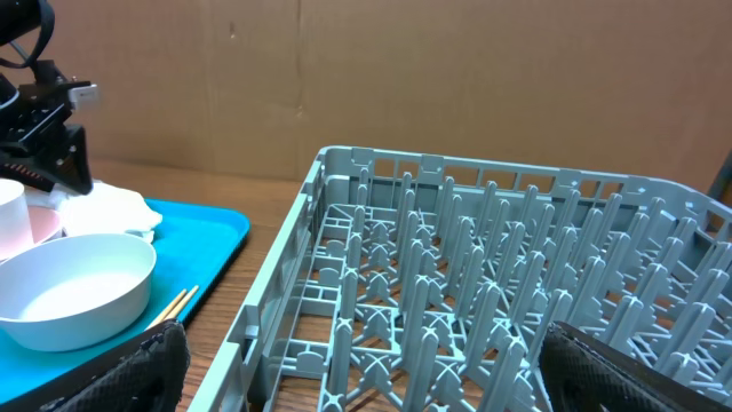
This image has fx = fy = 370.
**From the fingertips, how far forward (along the gripper axis) is the white cup?**
about 224 mm

**Operator question: is the white cup on the right of the gripper? Reply YES or NO.**
NO

**how far in front of the tool tip is the bowl @ (74, 290), along the approach**
about 202 mm

**Tell me whether the bowl @ (74, 290) is left or right of the end effector.**
left

